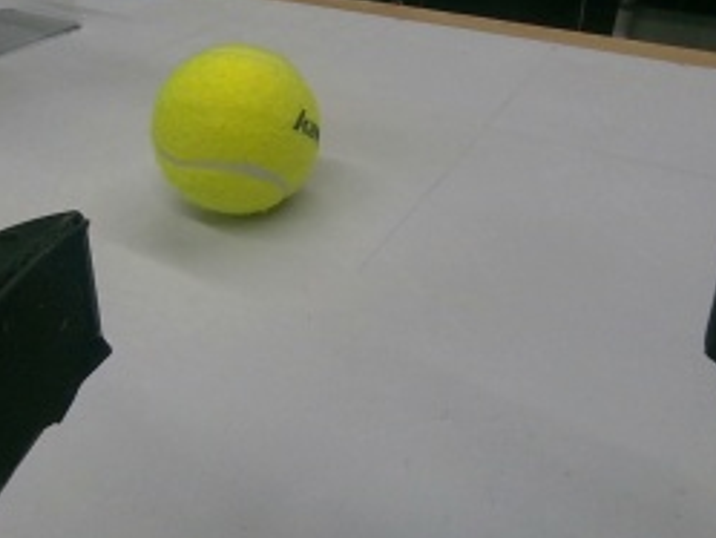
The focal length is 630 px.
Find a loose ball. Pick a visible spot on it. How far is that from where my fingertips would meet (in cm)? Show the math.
Where the fingertips would meet: at (399, 252), depth ≈ 11.2 cm
Loose ball: at (234, 130), depth ≈ 21.7 cm
Forward = object depth - fingertip depth = 21.7 - 11.2 = 10.5 cm
Right of the fingertips ≈ -4.9 cm
Down from the fingertips ≈ -3.6 cm
Straight-line distance = √(forward² + right² + down²) = √(10.5² + (-4.9)² + (-3.6)²) = 12.1 cm
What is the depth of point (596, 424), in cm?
17.1
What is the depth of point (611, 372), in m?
0.19
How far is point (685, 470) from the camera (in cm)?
15.9
